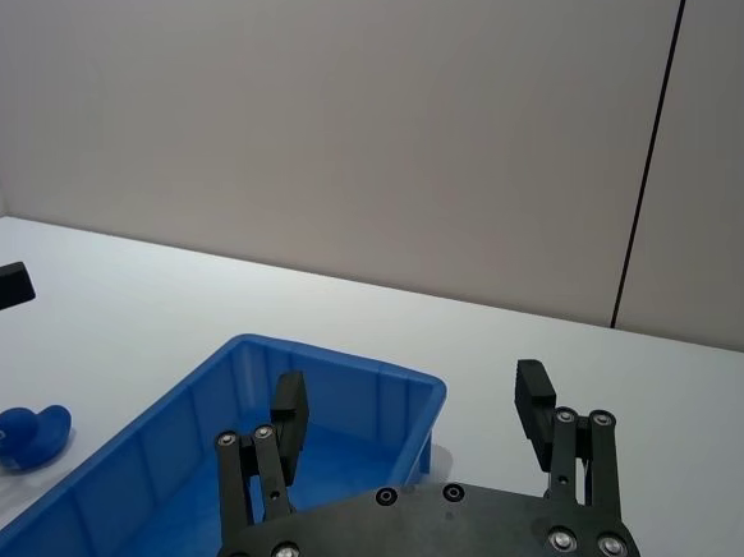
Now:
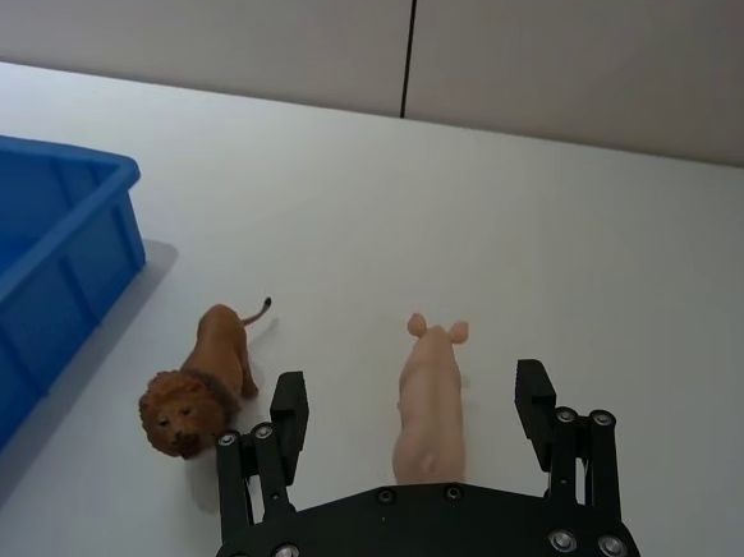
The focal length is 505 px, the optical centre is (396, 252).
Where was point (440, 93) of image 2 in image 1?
[653, 309]
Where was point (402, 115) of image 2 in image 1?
[612, 326]
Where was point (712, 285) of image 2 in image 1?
out of view
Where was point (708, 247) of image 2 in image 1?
out of view
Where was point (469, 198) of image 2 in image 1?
[708, 421]
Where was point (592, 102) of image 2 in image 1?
out of view
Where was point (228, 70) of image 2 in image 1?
[456, 281]
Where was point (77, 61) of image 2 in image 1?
[332, 268]
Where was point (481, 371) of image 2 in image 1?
out of view
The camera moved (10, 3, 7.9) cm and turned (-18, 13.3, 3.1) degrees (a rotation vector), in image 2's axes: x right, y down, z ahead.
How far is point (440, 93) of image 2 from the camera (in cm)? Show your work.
Match in image 1: (653, 309)
Lens distortion: small
Without the rotation = (653, 309) rotated by (18, -13.3, -3.1) degrees = (520, 140)
Shift in x = 520 - 440 = 80 px
Pixels from centre = 520 - 396 = 124 px
Depth = (focal length * move right - pixels from centre * move ahead) / shift = (505 * 10 - 124 * 7.9) / 80 = (5050 - 979.6) / 80 = 4070.4 / 80 = 50.9 cm
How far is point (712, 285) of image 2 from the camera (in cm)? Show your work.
Match in image 1: out of view, so can't triangulate
Depth ≈ 36.0 cm
